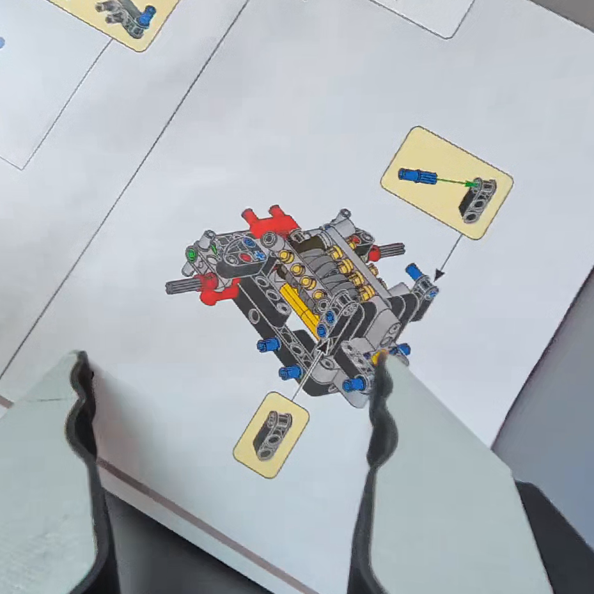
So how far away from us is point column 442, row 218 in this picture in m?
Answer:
About 0.17 meters
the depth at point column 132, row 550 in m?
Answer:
About 0.13 meters
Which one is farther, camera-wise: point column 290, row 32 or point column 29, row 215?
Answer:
Point column 290, row 32
